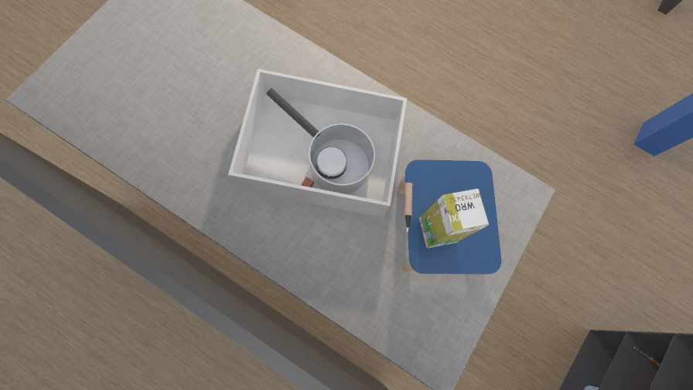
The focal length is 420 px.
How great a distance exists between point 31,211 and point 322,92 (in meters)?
1.646

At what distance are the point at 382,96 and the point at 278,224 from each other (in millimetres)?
435

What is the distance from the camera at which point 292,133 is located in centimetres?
119.2

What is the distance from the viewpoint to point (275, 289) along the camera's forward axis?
1933 mm

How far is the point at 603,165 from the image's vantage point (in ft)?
7.307

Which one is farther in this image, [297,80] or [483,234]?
[297,80]

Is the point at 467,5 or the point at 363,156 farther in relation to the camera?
the point at 467,5

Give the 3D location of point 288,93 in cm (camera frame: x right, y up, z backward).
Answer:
(-16.2, 28.5, -118.7)

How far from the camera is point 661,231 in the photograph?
7.040ft

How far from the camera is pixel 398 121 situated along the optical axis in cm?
113.1

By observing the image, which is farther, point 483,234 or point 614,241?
point 614,241

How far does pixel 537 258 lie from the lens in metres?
2.060

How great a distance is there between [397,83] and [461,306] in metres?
1.479

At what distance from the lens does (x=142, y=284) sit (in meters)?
1.898

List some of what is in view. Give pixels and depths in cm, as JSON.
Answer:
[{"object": "pot", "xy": [339, 139], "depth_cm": 119.3}, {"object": "can", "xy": [331, 162], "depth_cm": 113.4}, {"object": "box", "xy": [453, 218], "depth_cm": 79.0}, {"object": "marker", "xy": [408, 201], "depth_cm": 98.0}]

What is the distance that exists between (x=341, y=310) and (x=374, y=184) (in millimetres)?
348

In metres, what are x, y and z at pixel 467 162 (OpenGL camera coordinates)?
(0.296, 0.079, -1.035)

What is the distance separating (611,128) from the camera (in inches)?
90.29
